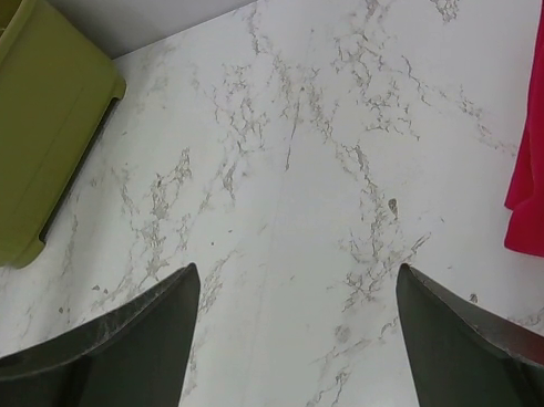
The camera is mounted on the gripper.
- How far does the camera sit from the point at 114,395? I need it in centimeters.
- 8.5 cm
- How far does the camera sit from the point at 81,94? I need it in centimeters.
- 61.8 cm
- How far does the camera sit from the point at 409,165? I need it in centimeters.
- 34.3 cm
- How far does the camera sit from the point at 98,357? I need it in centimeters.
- 7.9 cm
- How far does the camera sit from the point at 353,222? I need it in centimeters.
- 34.9 cm
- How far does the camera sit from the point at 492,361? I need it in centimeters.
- 7.3 cm
